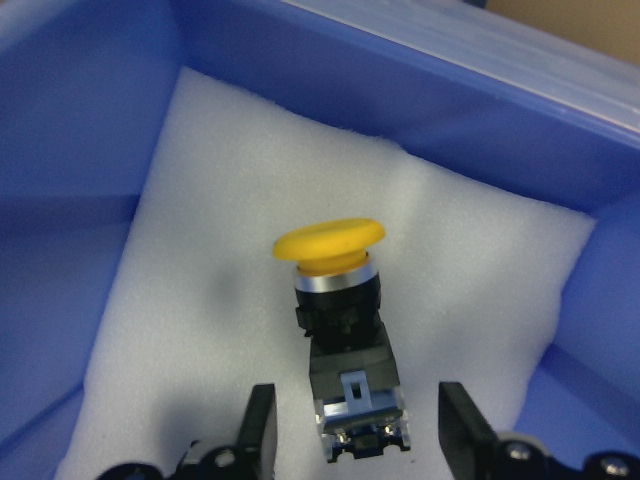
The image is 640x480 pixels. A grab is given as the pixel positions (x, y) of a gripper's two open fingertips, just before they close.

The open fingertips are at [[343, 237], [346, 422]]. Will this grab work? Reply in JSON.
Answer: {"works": false, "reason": "finger_hits_object"}

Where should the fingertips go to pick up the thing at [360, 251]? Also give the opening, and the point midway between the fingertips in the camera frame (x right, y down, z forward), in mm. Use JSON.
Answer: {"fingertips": [[273, 330], [415, 318]], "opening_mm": 54, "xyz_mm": [8, 32, 177]}

